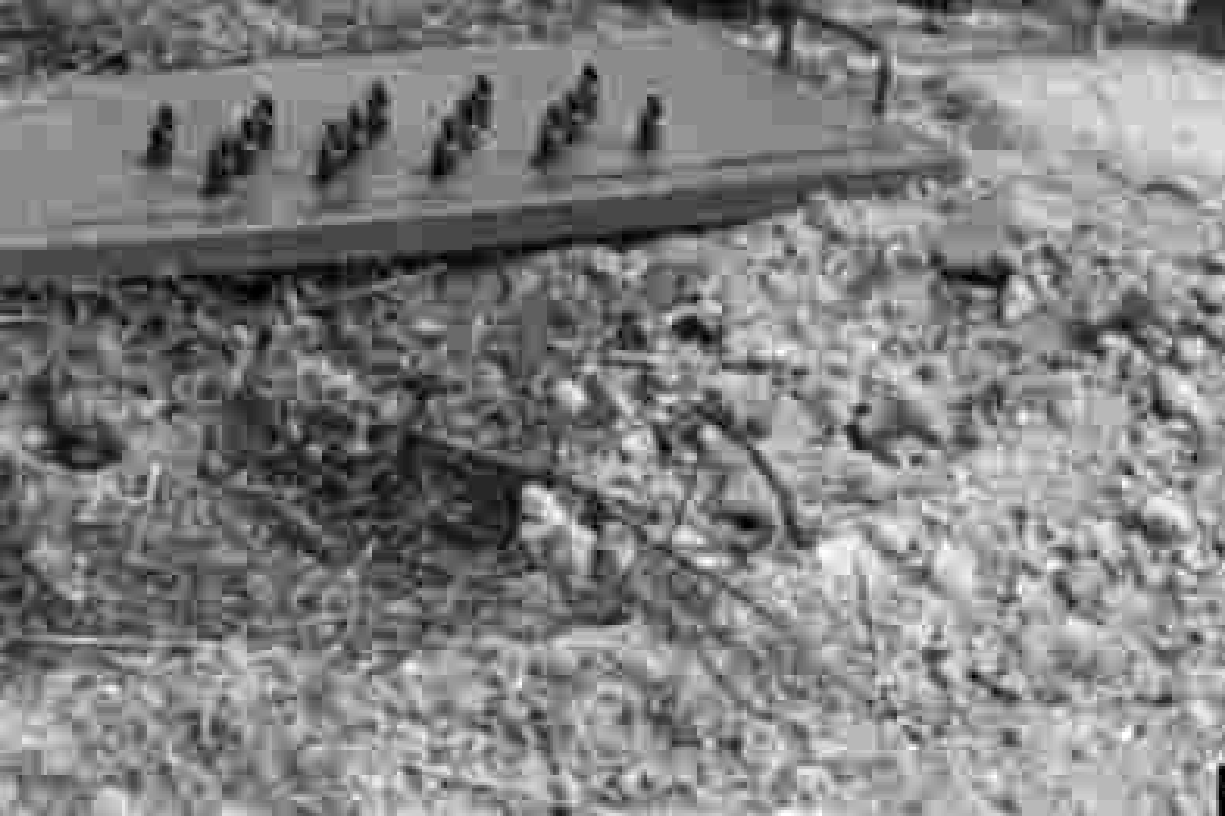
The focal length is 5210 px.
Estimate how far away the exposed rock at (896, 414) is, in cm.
602.0
